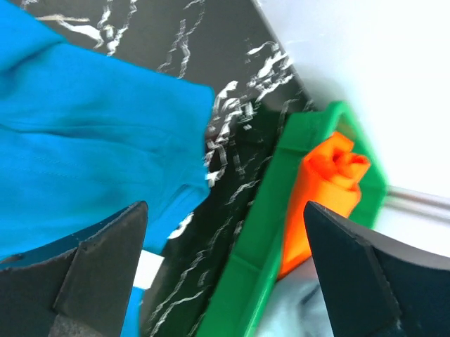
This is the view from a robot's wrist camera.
The side of the gripper that the cloth at (296, 312) is on is the right.
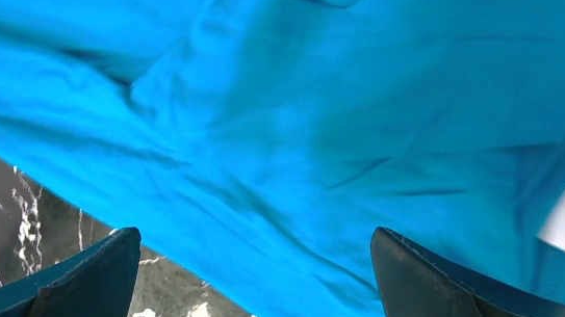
The side of the gripper that the white label is on is the right.
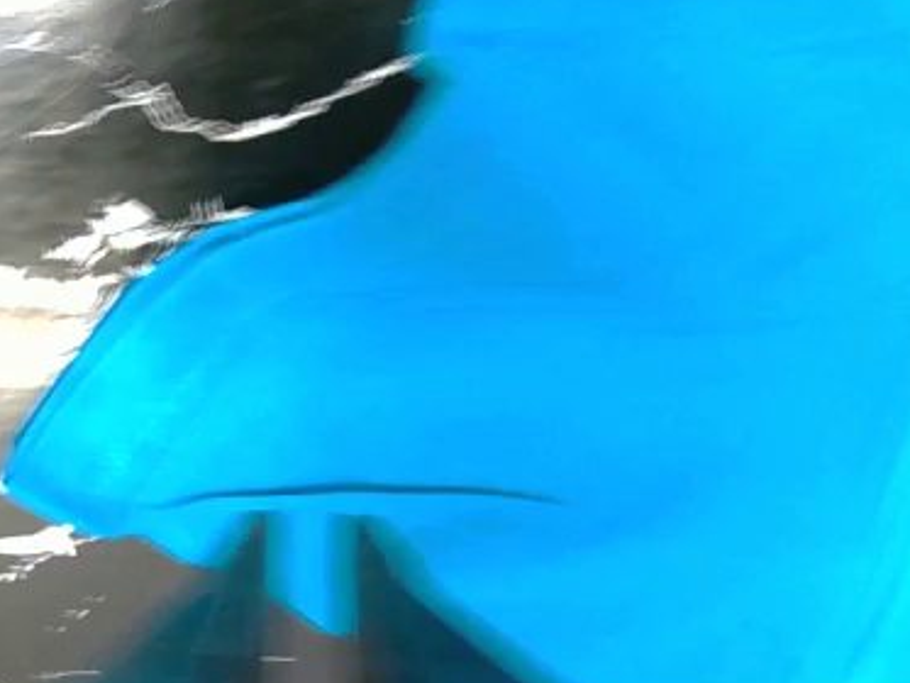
The side of the gripper that the fabric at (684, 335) is on is the right.
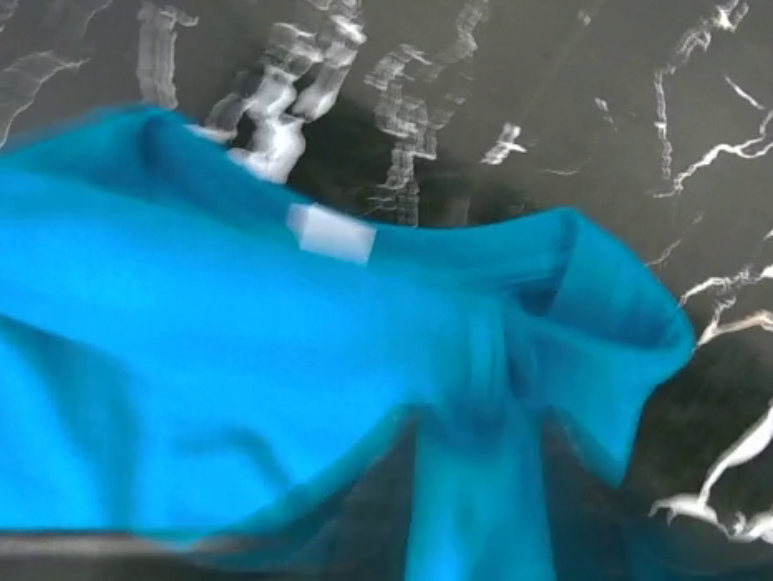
The side of the gripper that the white label is on is the left.
